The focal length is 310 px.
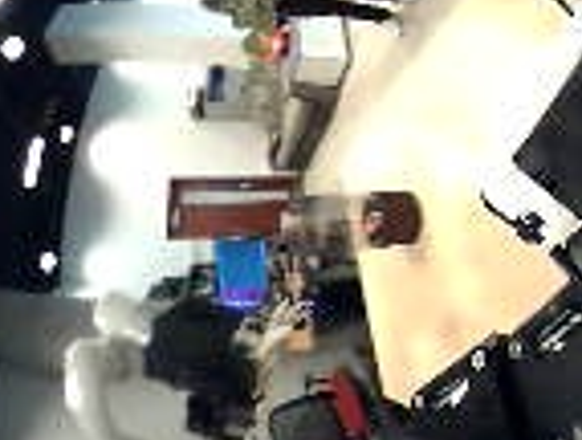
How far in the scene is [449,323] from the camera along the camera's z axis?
0.530 m

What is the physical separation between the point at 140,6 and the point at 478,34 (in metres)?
4.319

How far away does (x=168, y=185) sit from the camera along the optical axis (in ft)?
14.802

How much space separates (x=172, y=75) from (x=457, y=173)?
5478mm

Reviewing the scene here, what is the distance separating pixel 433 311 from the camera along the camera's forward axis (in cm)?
58.1

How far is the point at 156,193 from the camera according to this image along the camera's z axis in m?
4.461

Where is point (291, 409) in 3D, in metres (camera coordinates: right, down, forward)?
(-0.082, 1.409, 2.197)

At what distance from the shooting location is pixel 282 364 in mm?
2774

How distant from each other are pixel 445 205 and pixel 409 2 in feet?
6.524

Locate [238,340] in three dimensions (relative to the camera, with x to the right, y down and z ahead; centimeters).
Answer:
(-7.0, 14.7, 38.4)

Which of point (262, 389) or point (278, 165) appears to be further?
point (278, 165)

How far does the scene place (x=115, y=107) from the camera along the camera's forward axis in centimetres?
455.7

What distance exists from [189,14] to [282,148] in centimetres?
214.1

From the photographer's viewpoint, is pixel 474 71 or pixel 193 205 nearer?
pixel 474 71

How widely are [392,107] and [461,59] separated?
26.3 cm

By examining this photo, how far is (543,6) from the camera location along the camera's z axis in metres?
0.242

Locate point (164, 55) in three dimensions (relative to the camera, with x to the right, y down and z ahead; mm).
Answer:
(-1691, -1916, 3506)

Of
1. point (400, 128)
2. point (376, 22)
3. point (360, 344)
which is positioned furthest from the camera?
point (360, 344)

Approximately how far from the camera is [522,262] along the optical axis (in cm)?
34.8

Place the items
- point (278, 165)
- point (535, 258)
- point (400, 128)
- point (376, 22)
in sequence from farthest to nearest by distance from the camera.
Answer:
point (278, 165), point (376, 22), point (400, 128), point (535, 258)

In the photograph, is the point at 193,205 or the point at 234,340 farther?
the point at 193,205

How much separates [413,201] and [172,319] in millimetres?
482

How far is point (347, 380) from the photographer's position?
1964 millimetres
